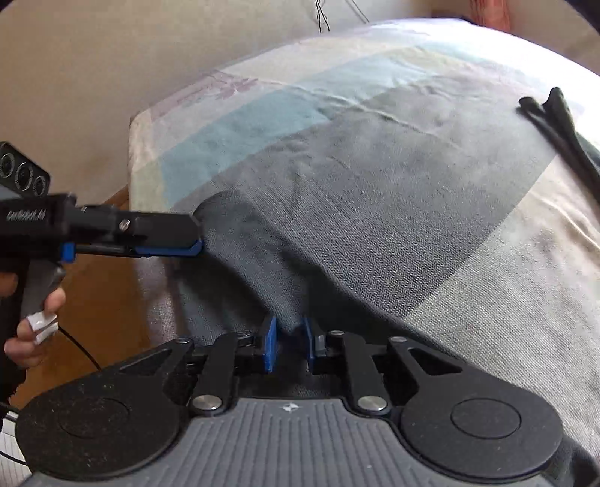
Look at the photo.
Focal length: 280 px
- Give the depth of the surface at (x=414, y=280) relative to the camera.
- 16.2 cm
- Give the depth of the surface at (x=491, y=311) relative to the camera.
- 13.3 cm
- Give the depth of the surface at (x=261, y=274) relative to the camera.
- 17.5 cm
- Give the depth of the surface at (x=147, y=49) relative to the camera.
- 92.9 cm
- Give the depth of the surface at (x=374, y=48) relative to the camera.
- 49.2 cm
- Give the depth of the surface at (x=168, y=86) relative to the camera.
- 110.9 cm
